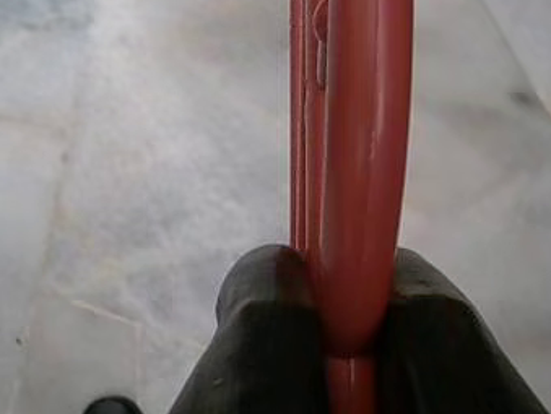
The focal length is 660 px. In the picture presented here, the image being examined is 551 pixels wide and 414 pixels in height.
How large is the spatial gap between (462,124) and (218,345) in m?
0.69

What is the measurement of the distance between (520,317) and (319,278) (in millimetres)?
668

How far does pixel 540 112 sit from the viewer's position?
2.410ft

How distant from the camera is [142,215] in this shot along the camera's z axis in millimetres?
655

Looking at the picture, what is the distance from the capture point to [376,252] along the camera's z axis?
0.07 meters

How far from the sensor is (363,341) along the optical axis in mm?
72

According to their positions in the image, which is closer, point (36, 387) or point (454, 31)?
point (36, 387)

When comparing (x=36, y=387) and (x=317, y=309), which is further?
(x=36, y=387)

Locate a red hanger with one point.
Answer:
(358, 94)

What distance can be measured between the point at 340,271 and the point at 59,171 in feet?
2.06

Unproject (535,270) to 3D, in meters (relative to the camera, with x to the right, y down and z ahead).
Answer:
(0.274, 0.068, 0.696)

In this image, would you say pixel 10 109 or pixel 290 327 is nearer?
pixel 290 327

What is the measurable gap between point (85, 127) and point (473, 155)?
16.00 inches

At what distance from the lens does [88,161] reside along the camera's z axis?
66.1 cm

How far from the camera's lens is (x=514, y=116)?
728 mm

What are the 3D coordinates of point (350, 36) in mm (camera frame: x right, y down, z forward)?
(7, -17, 68)

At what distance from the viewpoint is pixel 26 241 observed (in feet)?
2.09

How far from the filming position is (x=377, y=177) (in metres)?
0.07
